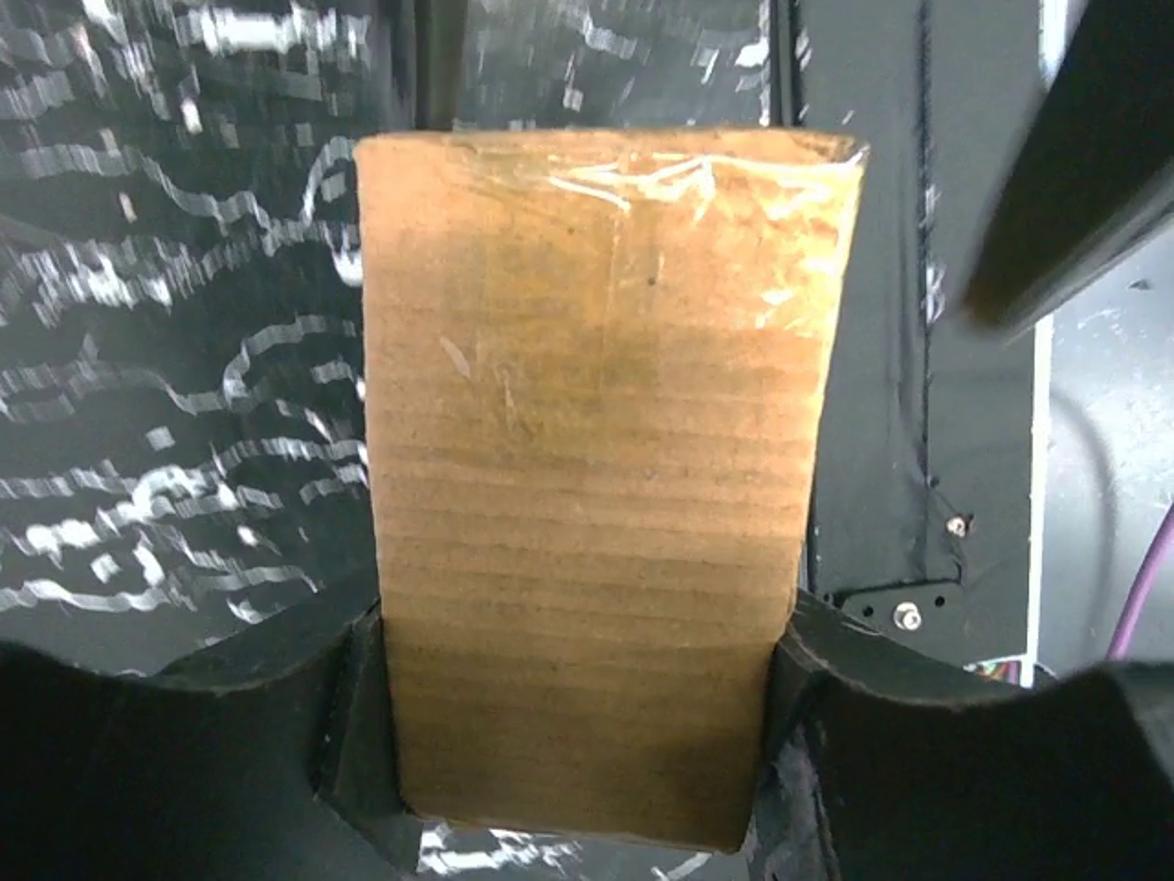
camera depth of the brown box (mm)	76
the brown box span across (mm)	51
